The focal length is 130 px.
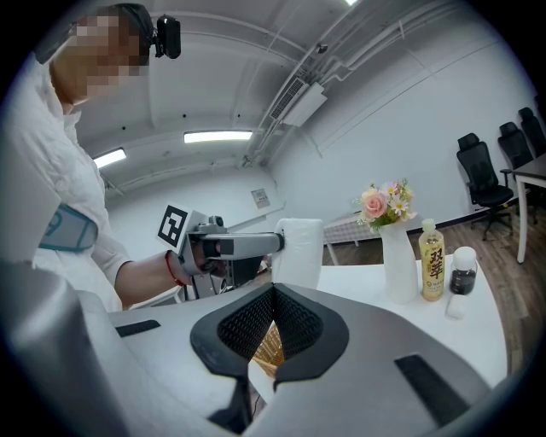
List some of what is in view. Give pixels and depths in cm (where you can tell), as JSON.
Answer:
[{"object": "tissue", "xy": [299, 252], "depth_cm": 14.3}, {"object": "box", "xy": [267, 346]}]

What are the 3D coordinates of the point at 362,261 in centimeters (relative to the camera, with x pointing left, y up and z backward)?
(-139.3, -67.6, -177.4)

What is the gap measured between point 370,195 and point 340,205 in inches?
100.38

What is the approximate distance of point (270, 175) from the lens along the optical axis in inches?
152.12

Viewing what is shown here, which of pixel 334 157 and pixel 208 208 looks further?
pixel 208 208

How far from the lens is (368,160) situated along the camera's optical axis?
1787 mm

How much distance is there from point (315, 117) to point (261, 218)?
8.910 ft

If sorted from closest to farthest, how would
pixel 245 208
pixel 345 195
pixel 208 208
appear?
1. pixel 345 195
2. pixel 208 208
3. pixel 245 208

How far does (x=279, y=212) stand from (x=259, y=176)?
120.7cm

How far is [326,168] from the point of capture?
8.120ft

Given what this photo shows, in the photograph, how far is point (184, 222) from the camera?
5.91 inches

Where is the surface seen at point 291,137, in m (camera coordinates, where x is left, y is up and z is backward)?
(-0.415, 2.009, -2.874)

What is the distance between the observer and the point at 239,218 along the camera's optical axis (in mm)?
3135

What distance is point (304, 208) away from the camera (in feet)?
10.76

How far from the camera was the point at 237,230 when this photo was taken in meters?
3.09

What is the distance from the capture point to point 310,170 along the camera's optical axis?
9.149 feet

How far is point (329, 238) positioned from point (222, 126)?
2795 millimetres

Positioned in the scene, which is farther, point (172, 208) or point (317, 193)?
point (317, 193)
